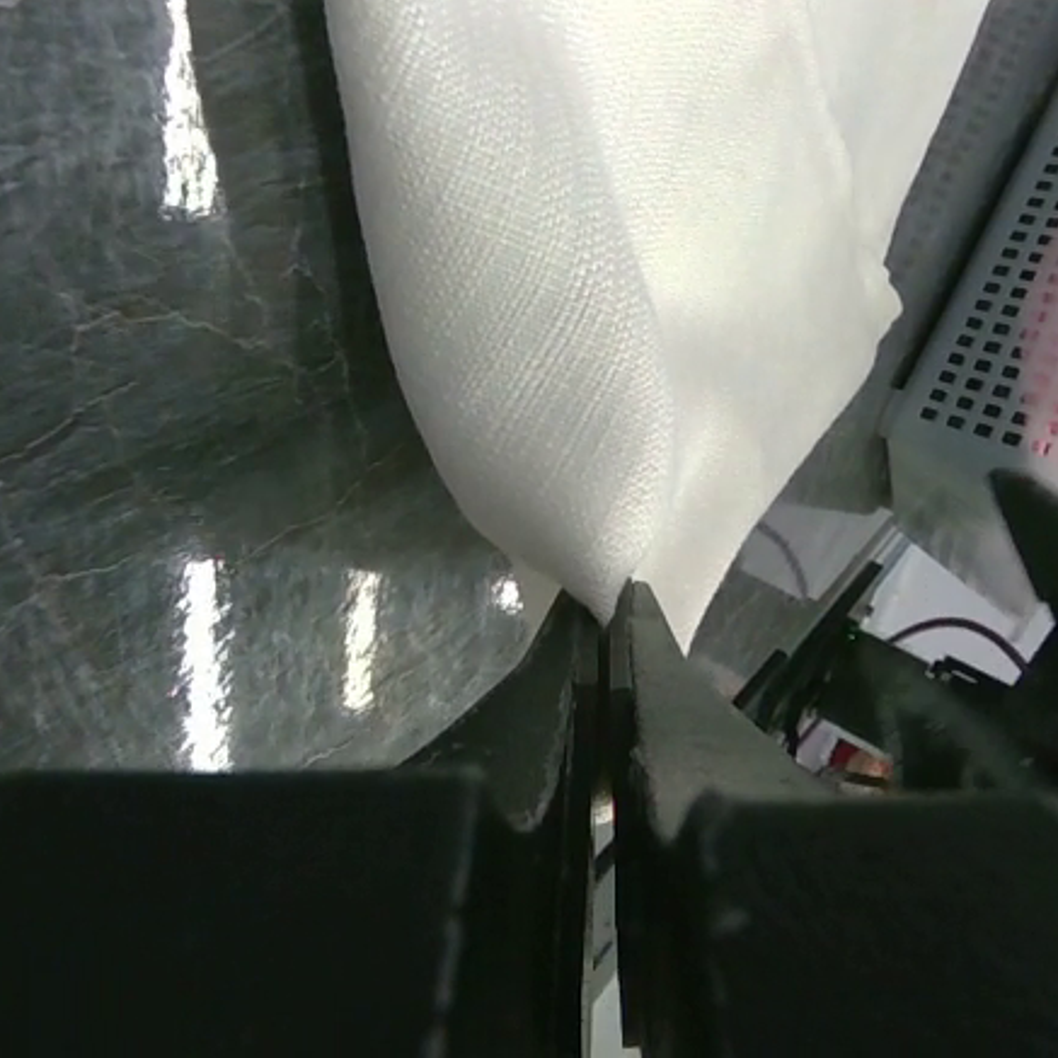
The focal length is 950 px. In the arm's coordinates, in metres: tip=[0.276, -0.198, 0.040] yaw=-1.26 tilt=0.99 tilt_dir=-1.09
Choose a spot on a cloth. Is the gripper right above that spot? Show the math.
Cloth: pixel (642, 115)
Where the gripper would land: (433, 512)
Gap right in the image ≈ 0.054 m
Gap up in the image ≈ 0.053 m
Image right, in the arm's axes = (cos(yaw), sin(yaw)) = (cos(-1.26), sin(-1.26)) = (0.306, -0.952)
Image up, in the arm's axes = (-sin(yaw), cos(yaw)) = (0.952, 0.306)
Move = gap right × image right + gap up × image up = 0.054 × (0.306, -0.952) + 0.053 × (0.952, 0.306) = (0.067, -0.035) m
Goal = tip + move = (0.276, -0.198) + (0.067, -0.035) = (0.343, -0.233) m
Distance to move = √(0.067² + (-0.035)²) = 0.076 m
Lined up (within 0.02 m)? 0.076 ≥ 0.02, so no
